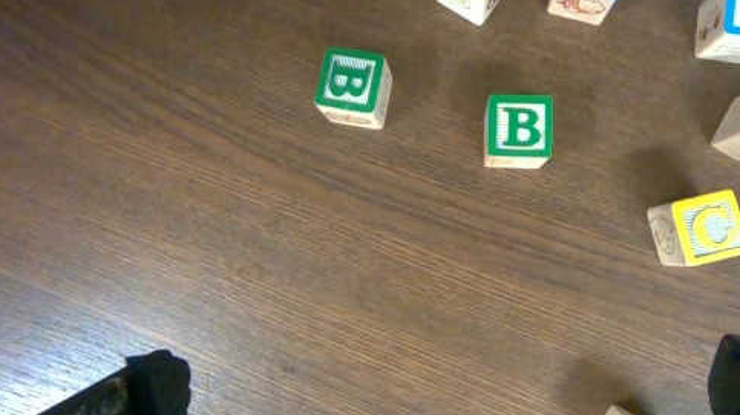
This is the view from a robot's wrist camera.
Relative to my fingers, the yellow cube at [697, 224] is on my right.
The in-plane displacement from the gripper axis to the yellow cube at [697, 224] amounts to 12.0 cm to the right and 3.6 cm down.
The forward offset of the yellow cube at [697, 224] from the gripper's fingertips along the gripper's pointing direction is 12.6 cm.
